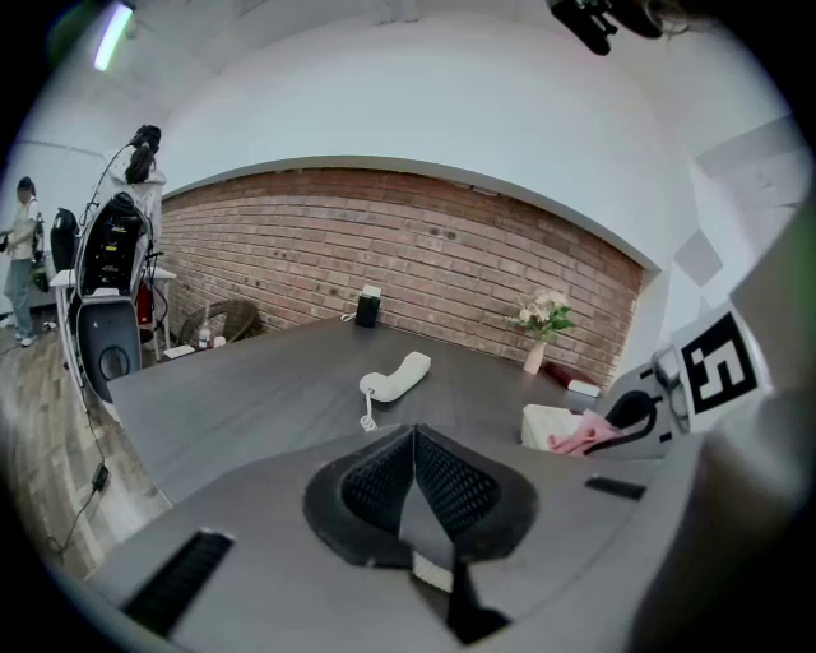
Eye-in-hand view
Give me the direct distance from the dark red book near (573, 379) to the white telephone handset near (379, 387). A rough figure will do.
Approximately 28 in.
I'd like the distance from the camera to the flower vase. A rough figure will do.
Approximately 26 in.
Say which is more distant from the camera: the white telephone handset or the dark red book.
The dark red book.
